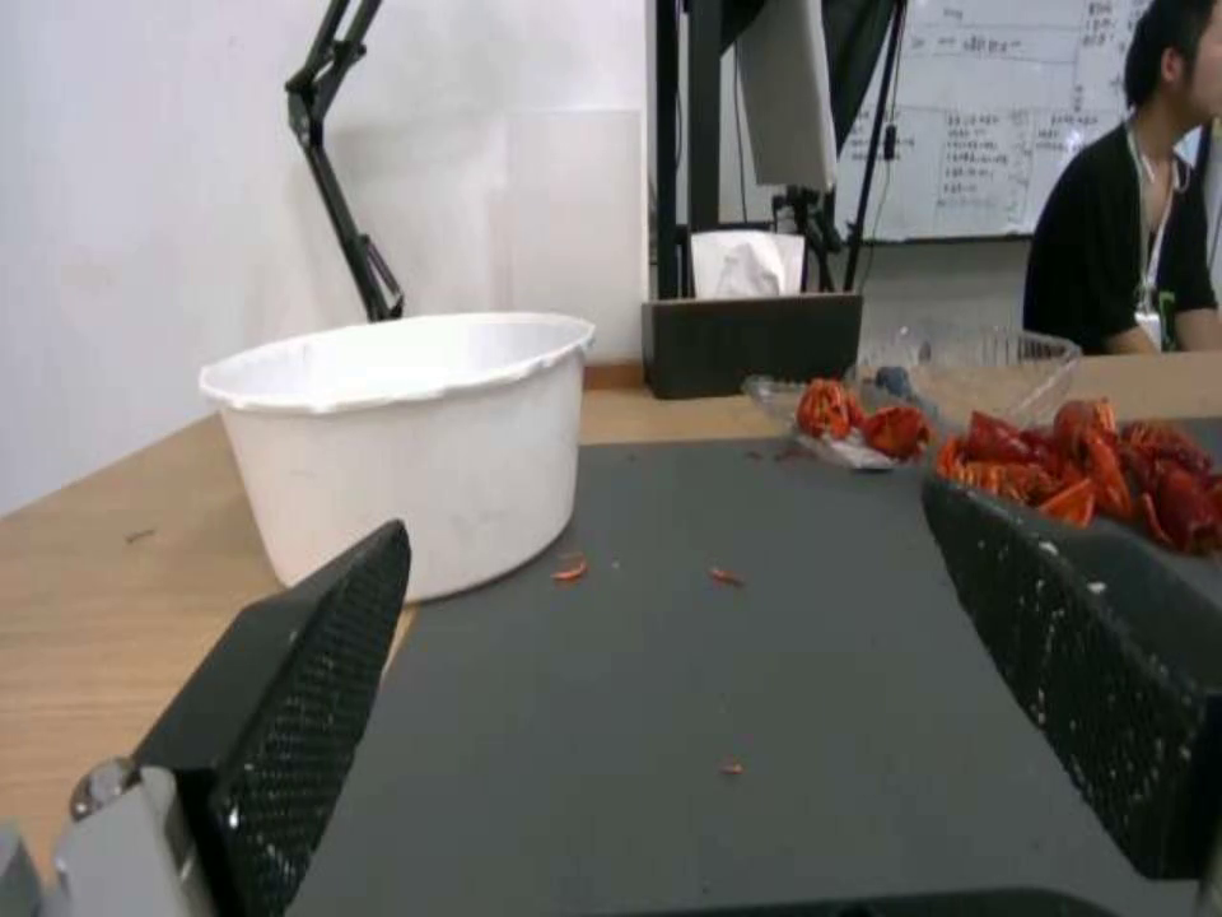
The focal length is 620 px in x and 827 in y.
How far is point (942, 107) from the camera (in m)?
2.358
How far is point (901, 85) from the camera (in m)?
2.342
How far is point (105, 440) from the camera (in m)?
0.796
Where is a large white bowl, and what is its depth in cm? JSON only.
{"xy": [407, 433], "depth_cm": 29.2}
